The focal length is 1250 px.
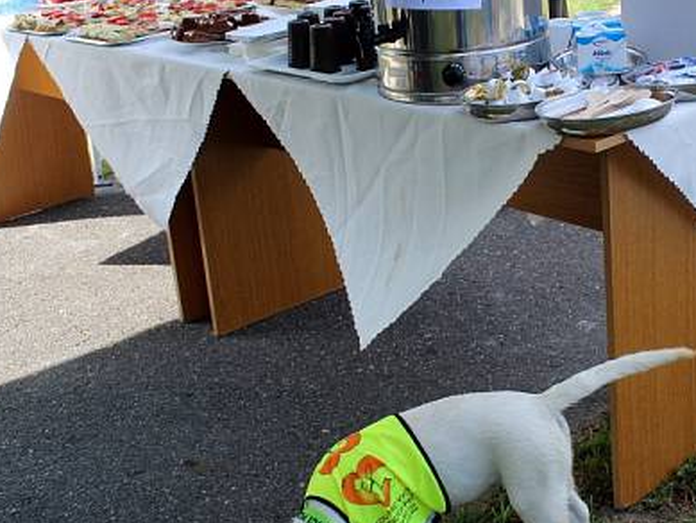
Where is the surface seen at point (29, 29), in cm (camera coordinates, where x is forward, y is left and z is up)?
(444, 109, 80)

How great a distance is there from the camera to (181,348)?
169 inches

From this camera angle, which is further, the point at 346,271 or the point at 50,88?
the point at 50,88

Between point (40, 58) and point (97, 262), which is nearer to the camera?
point (40, 58)

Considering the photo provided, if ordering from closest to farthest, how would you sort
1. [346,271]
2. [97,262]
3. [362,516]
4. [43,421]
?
[362,516]
[346,271]
[43,421]
[97,262]

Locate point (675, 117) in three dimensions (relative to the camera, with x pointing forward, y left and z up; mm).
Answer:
(2713, -724, 319)

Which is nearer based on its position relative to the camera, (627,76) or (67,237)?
(627,76)

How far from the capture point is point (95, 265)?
512 cm

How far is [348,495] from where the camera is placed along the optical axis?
2.57m

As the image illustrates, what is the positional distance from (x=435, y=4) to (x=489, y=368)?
4.54ft

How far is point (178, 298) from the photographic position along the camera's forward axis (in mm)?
4520

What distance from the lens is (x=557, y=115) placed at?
2.63 m

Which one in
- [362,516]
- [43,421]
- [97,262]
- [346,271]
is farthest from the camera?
[97,262]

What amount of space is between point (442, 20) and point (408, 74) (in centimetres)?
17

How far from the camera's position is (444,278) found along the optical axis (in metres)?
4.60

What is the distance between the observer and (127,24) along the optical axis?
165 inches

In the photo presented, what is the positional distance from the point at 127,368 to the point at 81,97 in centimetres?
89

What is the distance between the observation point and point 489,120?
2.77 metres

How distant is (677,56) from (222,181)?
1668 millimetres

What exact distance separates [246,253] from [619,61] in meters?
1.73

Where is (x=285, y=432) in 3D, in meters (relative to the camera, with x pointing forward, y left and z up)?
(3.63, 0.18, -0.49)

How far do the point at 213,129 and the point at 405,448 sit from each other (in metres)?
1.79

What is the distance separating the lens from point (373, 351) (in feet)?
13.4
